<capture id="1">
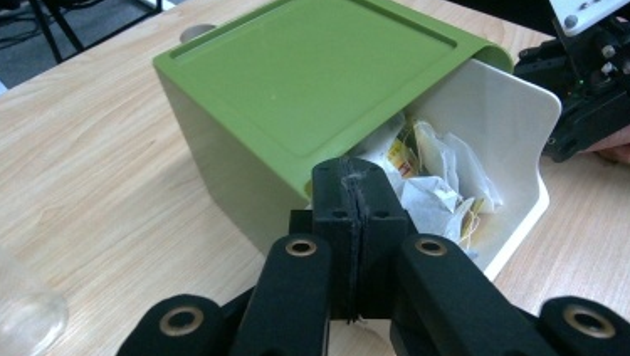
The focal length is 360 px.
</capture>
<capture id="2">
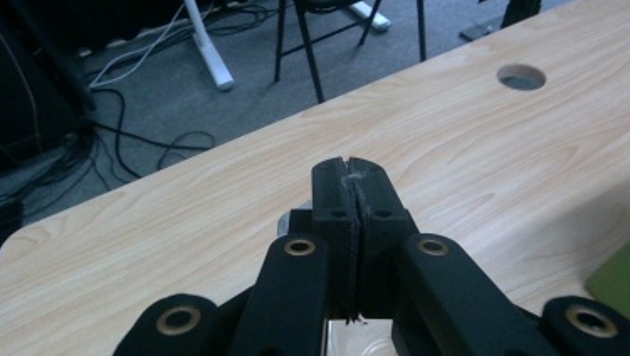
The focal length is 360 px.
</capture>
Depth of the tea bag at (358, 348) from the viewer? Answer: 24.2cm
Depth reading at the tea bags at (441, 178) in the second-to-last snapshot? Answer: 21.0cm
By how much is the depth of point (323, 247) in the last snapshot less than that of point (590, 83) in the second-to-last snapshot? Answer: 16.6cm
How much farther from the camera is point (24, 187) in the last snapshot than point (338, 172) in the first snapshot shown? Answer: 112.4cm
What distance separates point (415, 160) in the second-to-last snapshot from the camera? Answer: 23.9cm
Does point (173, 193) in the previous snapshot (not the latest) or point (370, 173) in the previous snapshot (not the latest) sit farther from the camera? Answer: point (173, 193) in the previous snapshot (not the latest)
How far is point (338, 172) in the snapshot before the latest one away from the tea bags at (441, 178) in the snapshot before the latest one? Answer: 11.7cm
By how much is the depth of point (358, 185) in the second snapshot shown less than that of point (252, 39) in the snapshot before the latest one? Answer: 11.1cm
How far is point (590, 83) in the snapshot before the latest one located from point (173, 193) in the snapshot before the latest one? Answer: 31.1cm
